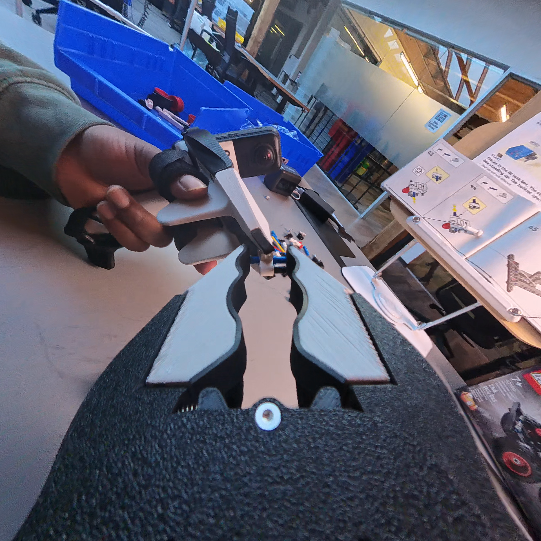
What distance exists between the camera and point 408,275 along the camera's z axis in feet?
11.262

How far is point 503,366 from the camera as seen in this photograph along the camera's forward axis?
56.38 inches

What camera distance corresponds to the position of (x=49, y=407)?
0.135 meters

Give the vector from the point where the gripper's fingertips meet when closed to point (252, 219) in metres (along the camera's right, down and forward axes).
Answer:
(-0.011, -0.015, -0.021)

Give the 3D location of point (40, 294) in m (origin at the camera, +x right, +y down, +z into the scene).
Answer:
(-0.171, 0.018, 0.169)

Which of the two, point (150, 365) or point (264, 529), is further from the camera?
point (150, 365)

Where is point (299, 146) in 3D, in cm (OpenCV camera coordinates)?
(8.4, -35.5, 65.1)

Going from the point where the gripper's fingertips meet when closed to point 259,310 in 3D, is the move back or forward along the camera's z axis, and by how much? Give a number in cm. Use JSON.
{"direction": "forward", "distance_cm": 12.9}

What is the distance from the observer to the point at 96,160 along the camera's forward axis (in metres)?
0.173

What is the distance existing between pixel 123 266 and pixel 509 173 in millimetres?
571

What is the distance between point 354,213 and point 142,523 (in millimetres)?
4421

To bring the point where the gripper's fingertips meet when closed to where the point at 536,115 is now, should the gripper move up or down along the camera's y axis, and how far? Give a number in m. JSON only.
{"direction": "up", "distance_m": 0.238}

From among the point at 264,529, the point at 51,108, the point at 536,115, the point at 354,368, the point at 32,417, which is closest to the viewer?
the point at 264,529

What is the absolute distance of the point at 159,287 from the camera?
0.226 meters

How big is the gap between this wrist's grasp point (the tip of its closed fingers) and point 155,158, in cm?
10.2

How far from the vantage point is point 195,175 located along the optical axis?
0.155 m

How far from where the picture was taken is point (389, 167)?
14.250ft

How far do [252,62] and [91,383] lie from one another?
3.816 meters

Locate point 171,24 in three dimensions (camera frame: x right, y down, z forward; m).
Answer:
(-2.113, -5.253, 4.856)

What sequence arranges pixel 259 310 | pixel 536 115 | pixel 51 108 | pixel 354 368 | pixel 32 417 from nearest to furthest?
pixel 354 368 → pixel 32 417 → pixel 51 108 → pixel 259 310 → pixel 536 115

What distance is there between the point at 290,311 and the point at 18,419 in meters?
0.253

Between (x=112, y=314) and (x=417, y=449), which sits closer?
(x=417, y=449)

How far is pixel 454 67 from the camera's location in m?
3.434

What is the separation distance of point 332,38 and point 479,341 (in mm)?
6156

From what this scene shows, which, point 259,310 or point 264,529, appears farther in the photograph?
point 259,310

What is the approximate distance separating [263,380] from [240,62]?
397.3cm

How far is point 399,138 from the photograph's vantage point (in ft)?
12.507
